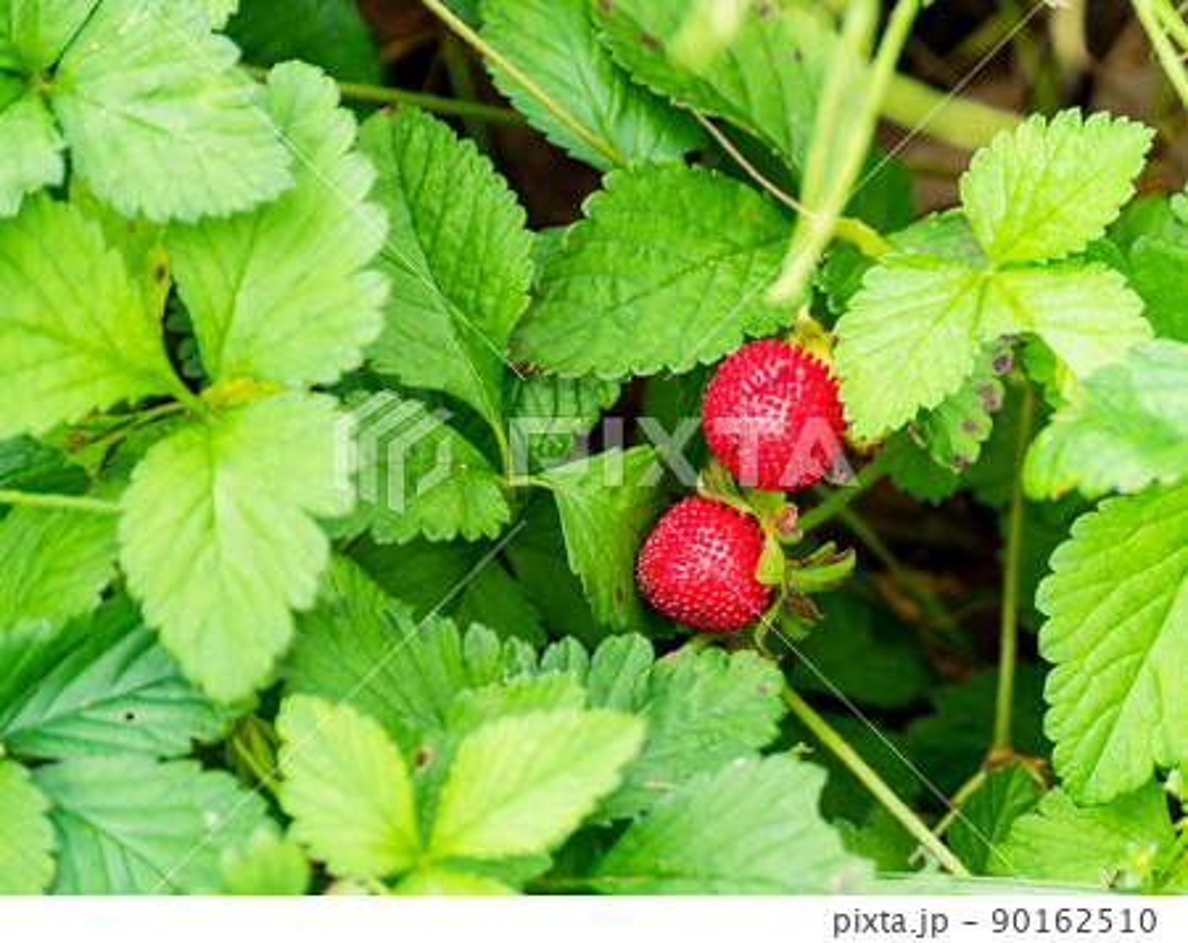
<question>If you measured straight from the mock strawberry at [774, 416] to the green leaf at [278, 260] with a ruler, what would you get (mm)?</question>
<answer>Looks like 44 millimetres.</answer>
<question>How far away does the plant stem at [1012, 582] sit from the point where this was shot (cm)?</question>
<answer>19.6 centimetres from the camera.</answer>
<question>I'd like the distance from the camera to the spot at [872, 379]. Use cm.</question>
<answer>Looks like 16.3 centimetres.</answer>
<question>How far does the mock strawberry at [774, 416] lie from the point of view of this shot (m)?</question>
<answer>About 0.166 metres.</answer>
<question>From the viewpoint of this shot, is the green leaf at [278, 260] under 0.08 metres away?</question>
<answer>no</answer>
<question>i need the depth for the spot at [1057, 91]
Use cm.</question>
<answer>Approximately 24.1 centimetres.</answer>
